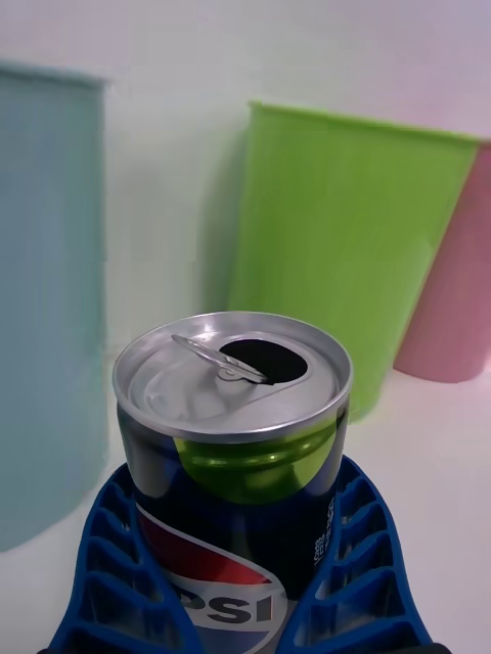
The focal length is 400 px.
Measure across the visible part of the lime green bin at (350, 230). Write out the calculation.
Physical size: about 14.1 cm
Opposite edges: (239, 249), (424, 279)
Size in pixels = sqrt((424 - 239)^2 + (279 - 249)^2) = 187 px
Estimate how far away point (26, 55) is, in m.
0.24
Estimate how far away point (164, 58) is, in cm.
27.8
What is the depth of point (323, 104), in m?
0.35
